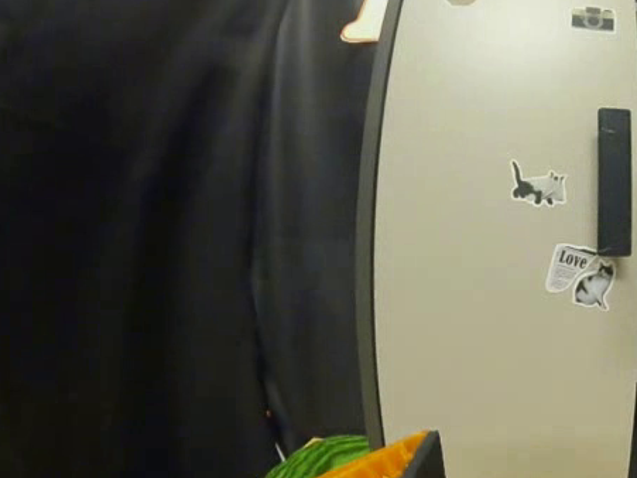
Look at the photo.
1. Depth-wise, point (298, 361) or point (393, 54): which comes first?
point (393, 54)
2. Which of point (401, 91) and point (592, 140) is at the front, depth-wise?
point (592, 140)
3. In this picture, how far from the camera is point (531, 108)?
about 34.7cm
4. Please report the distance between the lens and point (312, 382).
about 85.6cm
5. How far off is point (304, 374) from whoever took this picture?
about 86.0cm
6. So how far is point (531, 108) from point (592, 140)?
about 6.4cm
